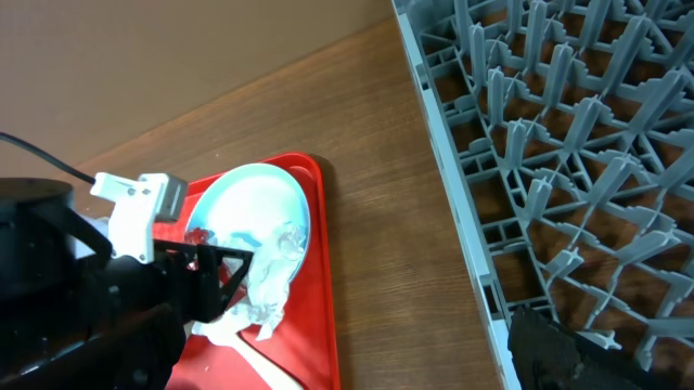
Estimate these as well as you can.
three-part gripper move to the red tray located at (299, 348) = Left 0.05 m, down 0.23 m, forward 0.20 m
